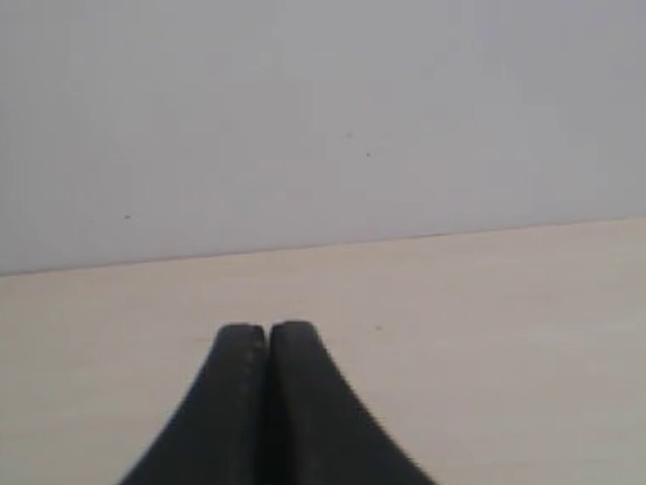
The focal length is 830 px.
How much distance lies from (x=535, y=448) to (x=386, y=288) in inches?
7.70

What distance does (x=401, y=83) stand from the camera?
659 mm

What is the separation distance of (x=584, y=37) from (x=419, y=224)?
0.198 metres

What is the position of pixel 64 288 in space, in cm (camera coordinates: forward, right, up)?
(65.3, -20.5, -3.7)

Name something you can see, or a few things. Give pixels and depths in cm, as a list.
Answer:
- pale wall (259, 4): 62.3 cm

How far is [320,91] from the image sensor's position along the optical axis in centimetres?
65.4

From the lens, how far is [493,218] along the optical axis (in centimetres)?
71.2

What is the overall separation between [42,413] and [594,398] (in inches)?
12.47

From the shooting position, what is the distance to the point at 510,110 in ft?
2.228

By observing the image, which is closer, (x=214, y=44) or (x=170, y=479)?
(x=170, y=479)

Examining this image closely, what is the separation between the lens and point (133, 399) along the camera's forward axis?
0.506 meters

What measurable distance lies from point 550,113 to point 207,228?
0.970 feet

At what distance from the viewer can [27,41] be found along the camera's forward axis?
612 mm

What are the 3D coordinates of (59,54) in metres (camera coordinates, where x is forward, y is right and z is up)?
(0.619, -0.203, 0.144)

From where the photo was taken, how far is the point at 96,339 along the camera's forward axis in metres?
0.575

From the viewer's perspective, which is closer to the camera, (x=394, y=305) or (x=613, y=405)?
(x=613, y=405)

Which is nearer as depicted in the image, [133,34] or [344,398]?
[344,398]

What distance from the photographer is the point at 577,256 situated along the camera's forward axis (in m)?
0.663
